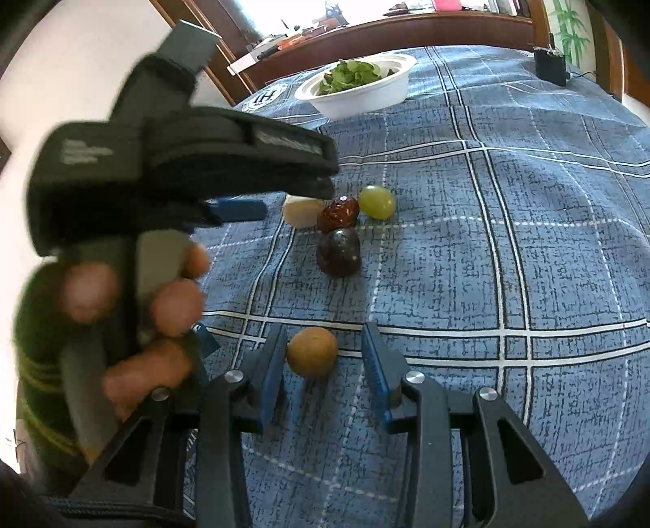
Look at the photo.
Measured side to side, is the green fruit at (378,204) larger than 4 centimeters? No.
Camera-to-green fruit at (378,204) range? Looks like 15 centimeters.
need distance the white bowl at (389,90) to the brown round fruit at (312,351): My estimate is 24 centimeters.
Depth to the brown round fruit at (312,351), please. Roughly 11 centimeters from the viewpoint.
